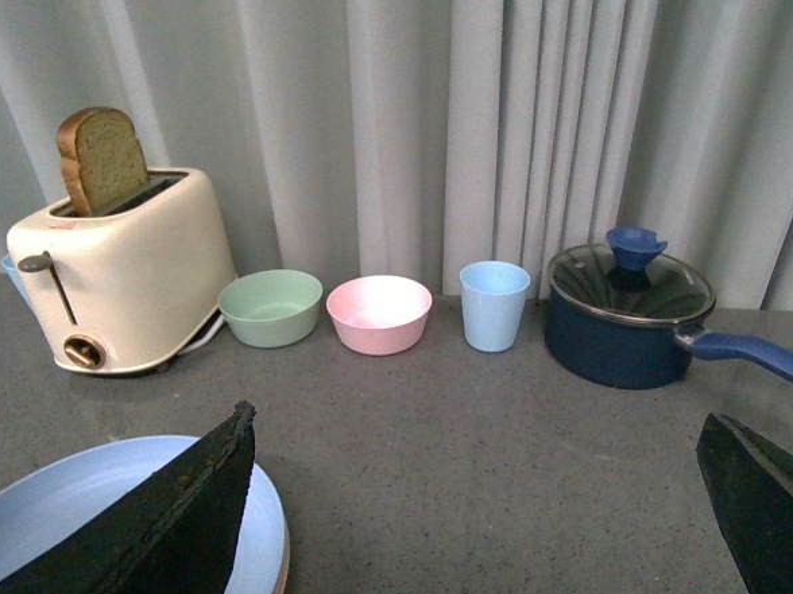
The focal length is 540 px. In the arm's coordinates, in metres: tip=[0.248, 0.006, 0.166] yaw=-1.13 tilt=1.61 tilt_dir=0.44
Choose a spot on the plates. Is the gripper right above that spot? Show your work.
Plates: pixel (101, 495)
Spot straight below the gripper: below the image
Error right in the image ~ -0.261 m
Error up in the image ~ 0.209 m
Image right, in the arm's axes = (cos(yaw), sin(yaw)) = (cos(-1.13), sin(-1.13)) = (0.427, -0.904)
Image up, in the arm's axes = (-sin(yaw), cos(yaw)) = (0.904, 0.427)
Move = error right * image right + error up * image up = -0.261 * (0.427, -0.904) + 0.209 * (0.904, 0.427) = (0.077, 0.325) m
Target = tip + move = (0.248, 0.006) + (0.077, 0.325) = (0.325, 0.331) m
Distance to move = sqrt(0.077**2 + 0.325**2) = 0.334 m
Lined up (within 0.02 m)? 0.334 >= 0.02, so no
